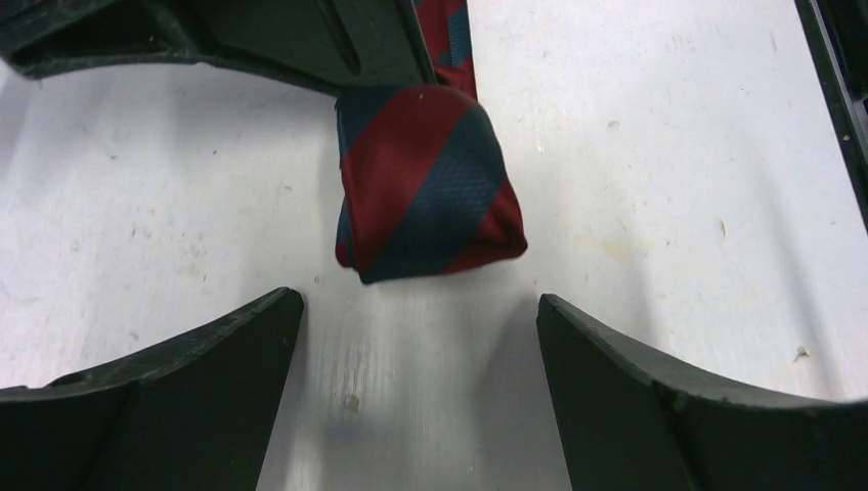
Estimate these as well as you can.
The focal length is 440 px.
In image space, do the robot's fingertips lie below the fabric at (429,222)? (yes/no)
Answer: yes
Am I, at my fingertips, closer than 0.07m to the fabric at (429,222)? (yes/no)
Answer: yes
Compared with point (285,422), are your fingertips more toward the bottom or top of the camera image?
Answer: top
